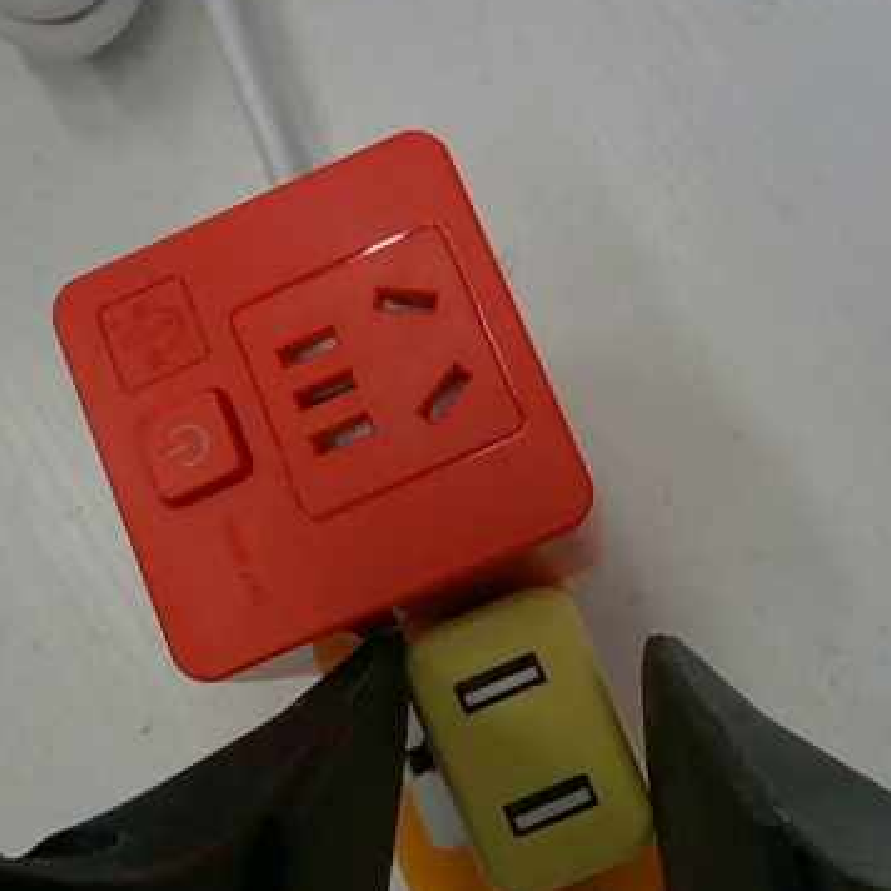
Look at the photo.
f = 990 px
If the photo is rotated 180 degrees, on which side of the red cube adapter does the plug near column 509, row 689 appear, left or right? -> left
Taking image rows numbered from the bottom, is the row of the red cube adapter minus the row of the plug negative or positive? -> positive
An instruction says 'move ___ from the plug to reach the red cube adapter' in the camera's view. Which word would make it wrong, right or left? -> right
